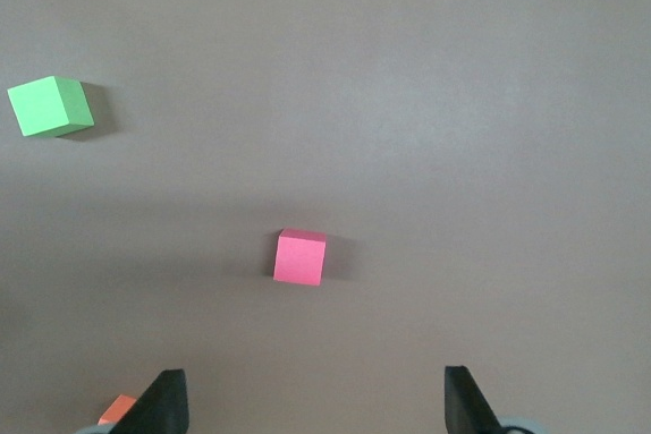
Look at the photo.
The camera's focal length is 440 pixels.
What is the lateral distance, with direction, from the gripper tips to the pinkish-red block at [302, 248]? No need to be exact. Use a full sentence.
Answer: To line the gripper up with the pinkish-red block at [302, 248], it needs to move 0.04 m to the left.
